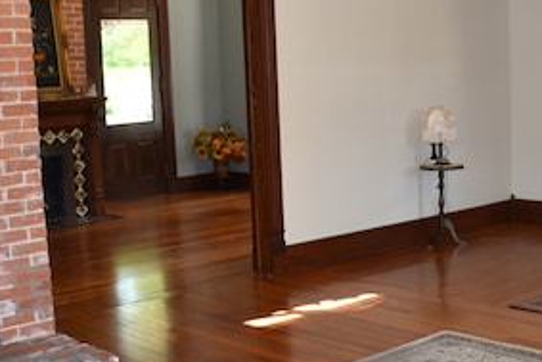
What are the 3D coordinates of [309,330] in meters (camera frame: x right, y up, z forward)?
(0.22, -0.86, 5.55)

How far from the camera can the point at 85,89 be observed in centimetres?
1021

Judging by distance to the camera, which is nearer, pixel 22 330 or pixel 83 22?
pixel 22 330

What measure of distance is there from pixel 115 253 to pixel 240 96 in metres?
4.08

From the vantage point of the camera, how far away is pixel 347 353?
5072 mm

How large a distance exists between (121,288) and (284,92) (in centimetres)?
182

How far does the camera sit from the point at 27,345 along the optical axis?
5271mm

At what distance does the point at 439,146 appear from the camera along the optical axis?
7.83 m

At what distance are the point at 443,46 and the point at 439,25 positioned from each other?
0.18 meters

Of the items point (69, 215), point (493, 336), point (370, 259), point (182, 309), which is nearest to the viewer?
point (493, 336)

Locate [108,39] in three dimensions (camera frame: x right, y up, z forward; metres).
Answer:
(-1.82, 1.59, 11.02)

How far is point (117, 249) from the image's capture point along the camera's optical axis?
8.26m

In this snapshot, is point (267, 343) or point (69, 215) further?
point (69, 215)

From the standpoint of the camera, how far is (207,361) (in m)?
5.10

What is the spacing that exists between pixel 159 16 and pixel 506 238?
17.3ft

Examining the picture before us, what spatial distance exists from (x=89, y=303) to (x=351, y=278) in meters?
1.80

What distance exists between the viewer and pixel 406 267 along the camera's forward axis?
23.3 feet

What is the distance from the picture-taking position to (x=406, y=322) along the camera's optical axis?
5.60m

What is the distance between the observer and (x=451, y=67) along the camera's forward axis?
826cm

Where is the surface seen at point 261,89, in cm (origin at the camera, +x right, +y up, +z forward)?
(-7, 66, 699)

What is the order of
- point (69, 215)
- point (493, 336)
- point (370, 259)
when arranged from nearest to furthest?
1. point (493, 336)
2. point (370, 259)
3. point (69, 215)

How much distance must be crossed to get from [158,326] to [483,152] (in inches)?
157

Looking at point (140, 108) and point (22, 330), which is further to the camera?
point (140, 108)
